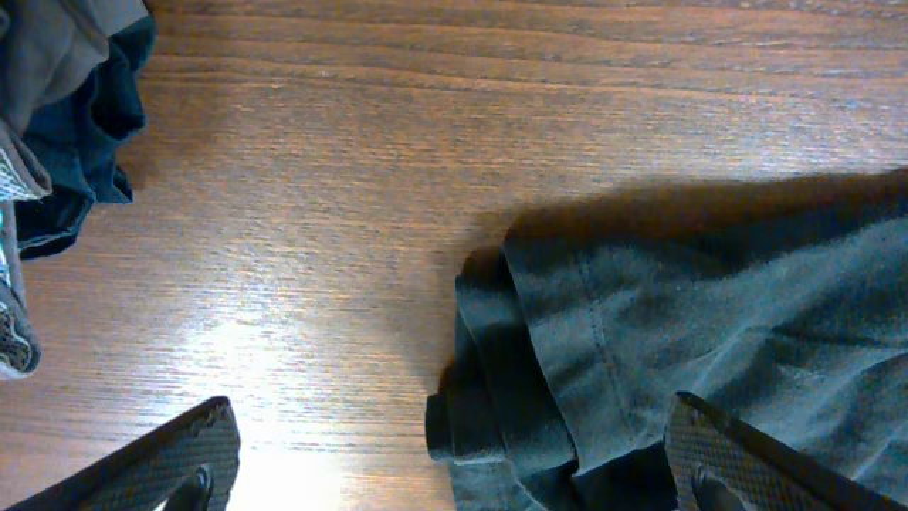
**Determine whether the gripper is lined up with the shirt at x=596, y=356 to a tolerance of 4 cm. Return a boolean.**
false

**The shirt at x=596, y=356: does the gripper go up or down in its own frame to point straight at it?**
down

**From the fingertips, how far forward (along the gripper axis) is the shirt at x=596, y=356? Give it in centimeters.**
5.2

